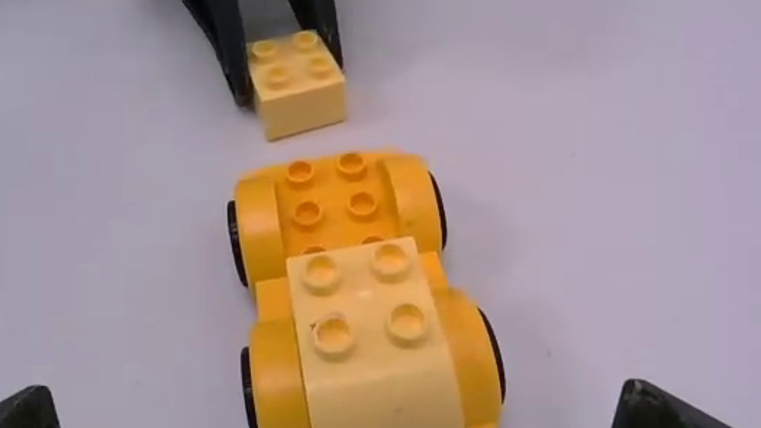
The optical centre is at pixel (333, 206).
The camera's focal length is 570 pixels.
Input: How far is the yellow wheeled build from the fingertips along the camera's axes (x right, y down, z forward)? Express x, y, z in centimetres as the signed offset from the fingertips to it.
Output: (0.8, 0.2, 2.4)
